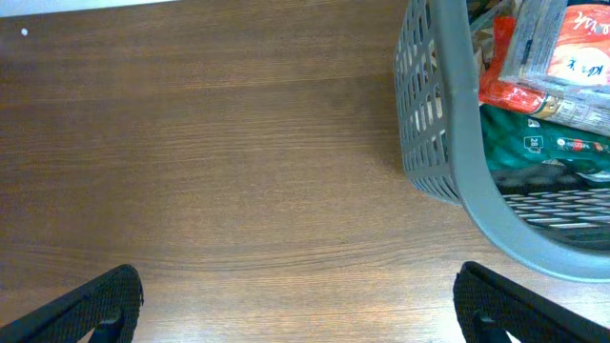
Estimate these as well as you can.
- The spot at x=590, y=150 and the spot at x=256, y=318: which of them is farther from the lens? Tell me briefly.
- The spot at x=256, y=318.
- what depth is the spot at x=235, y=89 at
Tell me briefly.
- The spot at x=235, y=89 sits about 46.3 centimeters away.
- The spot at x=596, y=280 — depth? Tell me briefly.
- The spot at x=596, y=280 sits about 15.9 centimeters away.
- the depth at the spot at x=207, y=168? Tell me briefly.
- That's 45.4 centimeters.
- The spot at x=398, y=321 from the spot at x=590, y=150, distance? Tell me briefly.
- 30.2 centimeters or so.
- Work out how far the spot at x=480, y=174 is from the camera's viewpoint. Tell me briefly.
- I'd estimate 16.3 centimeters.
- Between the spot at x=256, y=318 and the spot at x=480, y=174, how far is it? Tell me briefly.
- The distance is about 37.4 centimeters.
